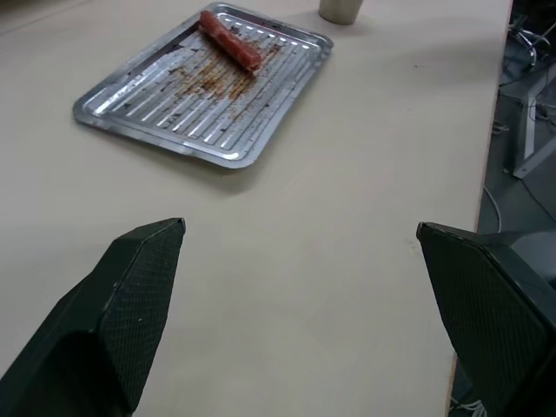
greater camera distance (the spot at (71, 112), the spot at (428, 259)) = The spot at (71, 112).
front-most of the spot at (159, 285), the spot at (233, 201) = The spot at (159, 285).
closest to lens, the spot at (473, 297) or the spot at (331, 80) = The spot at (473, 297).
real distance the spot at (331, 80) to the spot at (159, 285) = 0.295 m.
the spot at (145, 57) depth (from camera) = 0.286 m.
